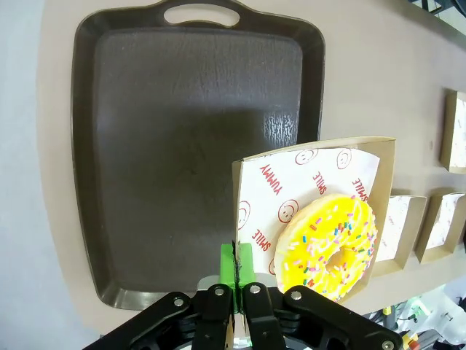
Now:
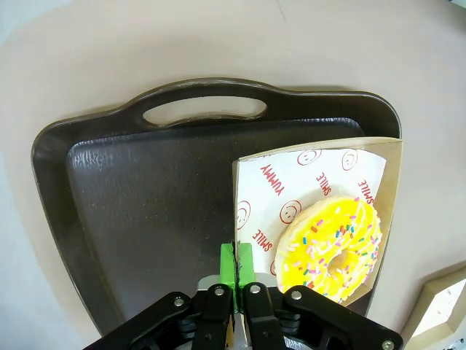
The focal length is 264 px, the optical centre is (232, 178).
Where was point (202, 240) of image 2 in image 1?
[183, 106]
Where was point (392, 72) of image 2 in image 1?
[322, 18]
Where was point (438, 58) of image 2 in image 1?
[360, 16]
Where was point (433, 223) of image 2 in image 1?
[362, 133]
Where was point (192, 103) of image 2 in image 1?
[194, 14]
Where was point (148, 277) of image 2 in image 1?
[134, 139]
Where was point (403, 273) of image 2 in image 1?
hidden
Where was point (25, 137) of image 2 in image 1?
[66, 27]
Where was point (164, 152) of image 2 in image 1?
[170, 40]
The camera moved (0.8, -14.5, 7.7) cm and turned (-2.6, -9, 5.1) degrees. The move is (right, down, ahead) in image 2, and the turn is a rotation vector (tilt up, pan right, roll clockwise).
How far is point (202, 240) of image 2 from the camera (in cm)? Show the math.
In image 1: (183, 106)
Lens distortion: small
Without the rotation = (183, 106) rotated by (2.6, 9, -5.1) degrees = (218, 97)
Disparity in y = 97 − 240 = -143 px
Pixels from centre = 97 − 178 = -81 px
Depth = (focal length × move down − pixels from centre × move ahead) ÷ disparity = (264 × (-14.5) − (-81) × 7.7) ÷ (-143) = (-3828 − (-623.7)) ÷ (-143) = -3204.3 ÷ (-143) = 22.4 cm
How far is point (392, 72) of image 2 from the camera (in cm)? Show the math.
In image 1: (322, 18)
Lens distortion: too large to triangulate
Estimated depth ≈ 17.9 cm
